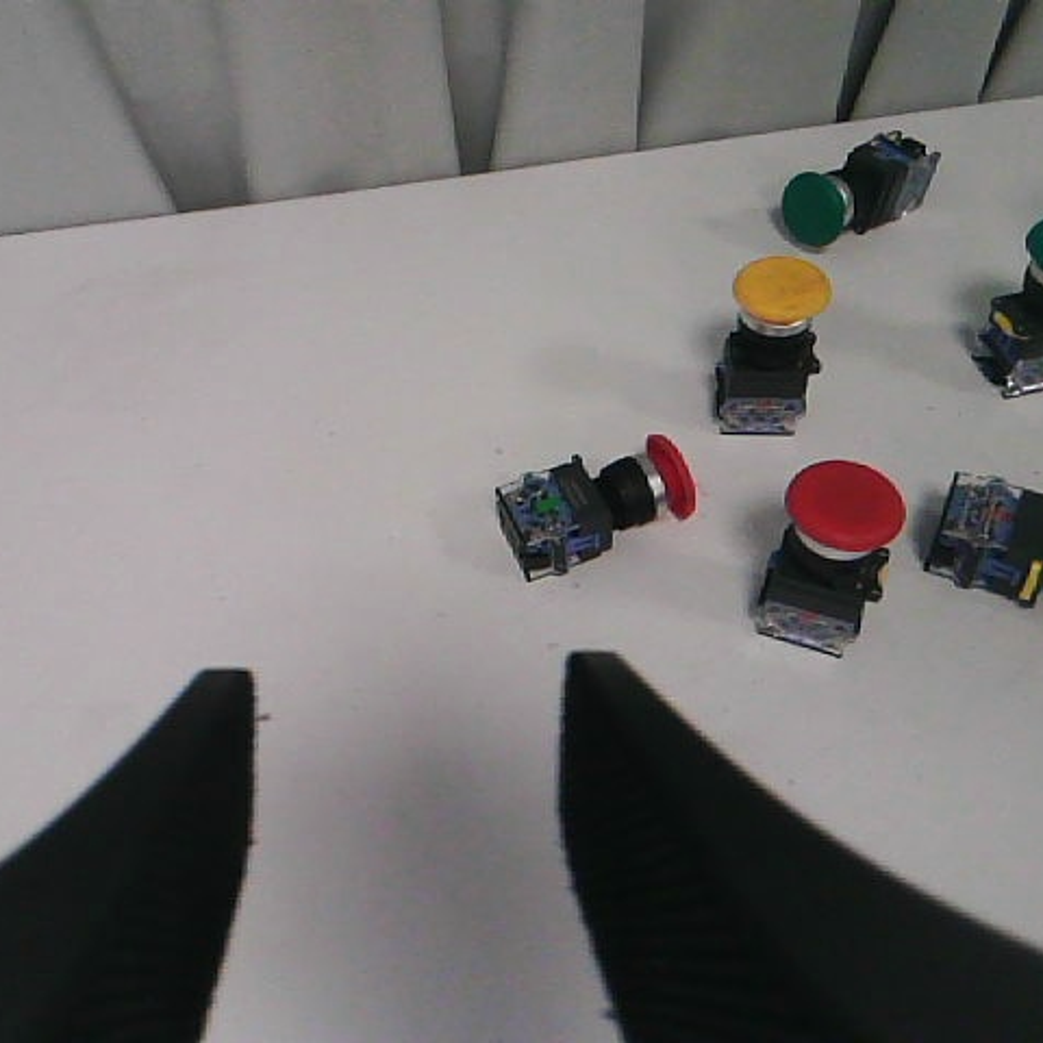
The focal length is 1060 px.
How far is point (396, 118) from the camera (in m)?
0.58
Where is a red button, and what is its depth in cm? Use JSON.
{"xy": [844, 505], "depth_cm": 36.1}
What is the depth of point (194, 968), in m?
0.09
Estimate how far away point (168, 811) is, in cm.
8.6
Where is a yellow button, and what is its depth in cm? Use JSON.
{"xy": [781, 292], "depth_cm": 42.7}
